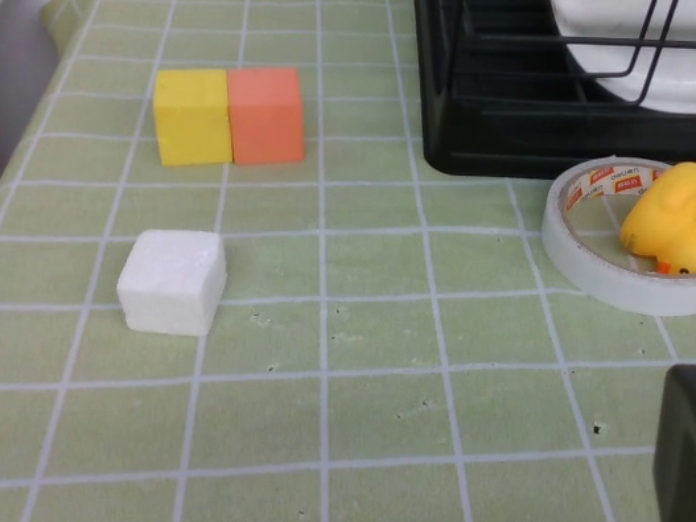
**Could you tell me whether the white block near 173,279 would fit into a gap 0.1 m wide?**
Yes

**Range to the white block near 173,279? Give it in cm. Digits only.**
32.9

